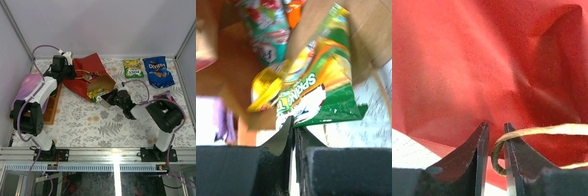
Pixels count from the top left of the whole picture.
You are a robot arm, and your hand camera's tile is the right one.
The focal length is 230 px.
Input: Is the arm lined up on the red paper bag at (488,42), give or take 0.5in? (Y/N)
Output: N
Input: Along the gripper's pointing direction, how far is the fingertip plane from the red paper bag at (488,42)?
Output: Roughly 4.8cm ahead of the tips.
